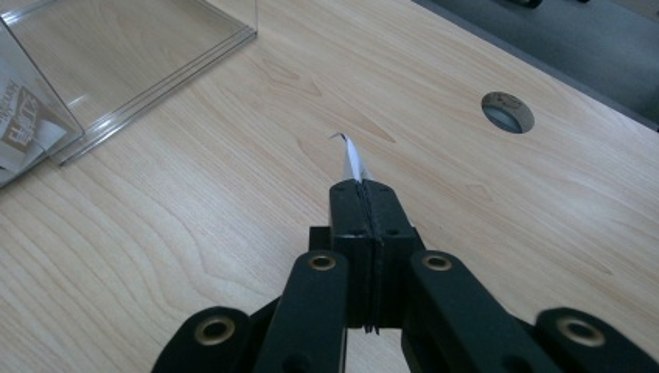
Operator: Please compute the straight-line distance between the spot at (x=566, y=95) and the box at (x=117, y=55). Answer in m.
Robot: 0.408 m
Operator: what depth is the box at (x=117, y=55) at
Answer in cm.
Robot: 26.9 cm
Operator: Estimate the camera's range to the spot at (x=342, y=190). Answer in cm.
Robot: 11.5 cm
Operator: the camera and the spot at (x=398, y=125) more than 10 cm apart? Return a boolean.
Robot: true
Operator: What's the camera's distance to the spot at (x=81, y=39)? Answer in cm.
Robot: 27.1 cm
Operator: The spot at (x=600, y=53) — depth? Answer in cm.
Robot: 151.9 cm
